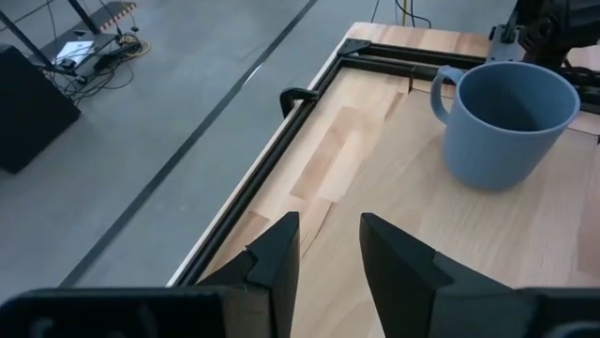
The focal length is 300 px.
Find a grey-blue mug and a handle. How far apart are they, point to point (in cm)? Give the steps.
Grey-blue mug: pixel (516, 104), depth ≈ 27.7 cm
Handle: pixel (451, 73), depth ≈ 28.5 cm
Offset across the image ≈ 6.4 cm
Depth offset = 28.5 - 27.7 = 0.8 cm
Distance = sqrt(offset across the image^2 + depth offset^2) = sqrt(6.4^2 + 0.8^2) = 6.4 cm
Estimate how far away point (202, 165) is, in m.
1.766
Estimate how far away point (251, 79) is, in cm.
219.1
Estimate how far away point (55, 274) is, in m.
1.514
